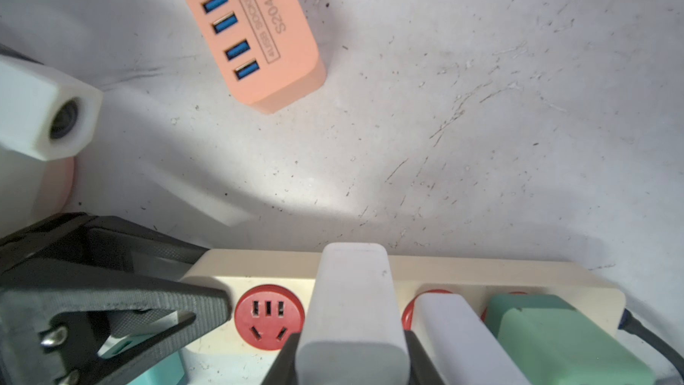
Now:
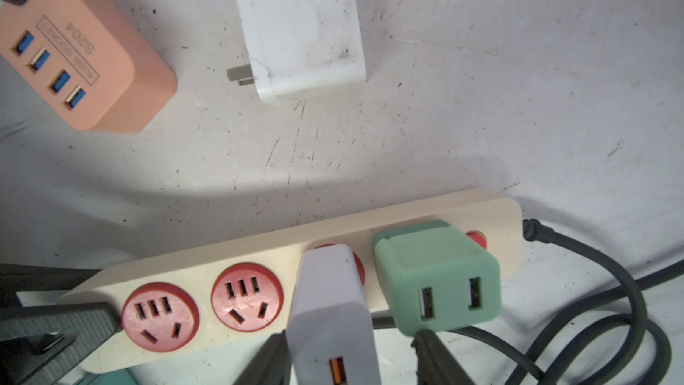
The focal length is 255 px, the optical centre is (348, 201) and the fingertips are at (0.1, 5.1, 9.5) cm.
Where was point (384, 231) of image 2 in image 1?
[502, 294]
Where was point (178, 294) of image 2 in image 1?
[295, 302]
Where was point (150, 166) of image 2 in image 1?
[270, 149]
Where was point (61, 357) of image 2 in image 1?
[175, 335]
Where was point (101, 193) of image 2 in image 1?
[211, 161]
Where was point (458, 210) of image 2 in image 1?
[571, 288]
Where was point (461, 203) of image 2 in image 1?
[574, 282]
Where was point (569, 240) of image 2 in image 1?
[653, 335]
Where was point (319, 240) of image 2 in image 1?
[435, 284]
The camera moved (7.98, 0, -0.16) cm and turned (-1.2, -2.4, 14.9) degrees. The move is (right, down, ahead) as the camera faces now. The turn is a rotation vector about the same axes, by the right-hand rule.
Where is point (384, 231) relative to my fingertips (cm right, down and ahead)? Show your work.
Same point in image 1: (502, 294)
Lens distortion: small
With the camera's turn undone = (502, 294) rotated by (1.2, 2.4, -14.9) degrees = (535, 246)
Disparity in x = 535 - 384 = 151 px
Pixels from centre = 535 - 348 = 187 px
Depth = (focal length × move right - pixels from centre × move ahead) / disparity = (255 × 7.98 - 187 × (-0.16)) / 151 = (2034.9 - (-29.92)) / 151 = 2064.82 / 151 = 13.7 cm
Right of the camera = (x - centre x) × depth / focal length = (384 - 348) × 13.7 / 255 = 1.9 cm
Down from the camera = (y - centre y) × depth / focal length = (231 - 201) × 13.7 / 255 = 1.6 cm
From the fingertips = (right, down, depth) - fingertips = (1.9, 1.6, 13.7) - (0.1, 5.1, 9.5) = (1.8, -3.5, 4.2) cm
Is that point where the fingertips would close? no
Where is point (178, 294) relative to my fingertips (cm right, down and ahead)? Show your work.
Same point in image 1: (295, 302)
Lens distortion: small
With the camera's turn undone = (295, 302) rotated by (1.2, 2.4, -14.9) degrees = (333, 304)
Disparity in x = 333 - 178 = 155 px
Pixels from centre = 333 - 348 = -15 px
Depth = (focal length × move right - pixels from centre × move ahead) / disparity = (255 × 7.98 - (-15) × (-0.16)) / 155 = (2034.9 - 2.4) / 155 = 2032.5 / 155 = 13.1 cm
Right of the camera ≈ -8.8 cm
Down from the camera ≈ 4.5 cm
From the fingertips = (right, down, depth) - fingertips = (-8.8, 4.5, 13.1) - (0.1, 5.1, 9.5) = (-8.9, -0.6, 3.6) cm
Is that point where the fingertips would close? no
